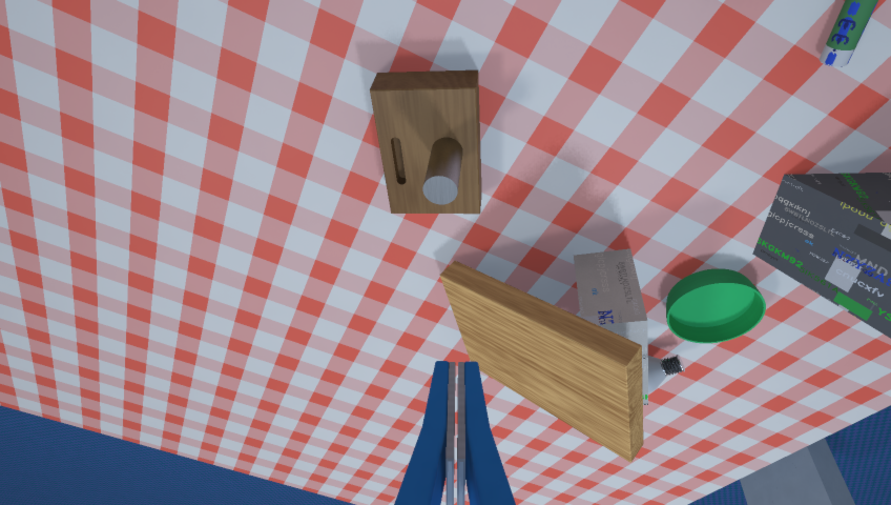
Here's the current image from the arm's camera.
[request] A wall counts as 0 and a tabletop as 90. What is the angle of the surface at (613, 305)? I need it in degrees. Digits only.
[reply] 0
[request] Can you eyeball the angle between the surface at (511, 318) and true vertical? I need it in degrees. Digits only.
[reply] 53
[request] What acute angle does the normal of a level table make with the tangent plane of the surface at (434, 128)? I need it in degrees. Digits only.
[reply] 90
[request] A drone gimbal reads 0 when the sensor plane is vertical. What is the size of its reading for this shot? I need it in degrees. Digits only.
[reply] 47
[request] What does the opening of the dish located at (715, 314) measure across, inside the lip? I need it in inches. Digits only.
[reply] 2
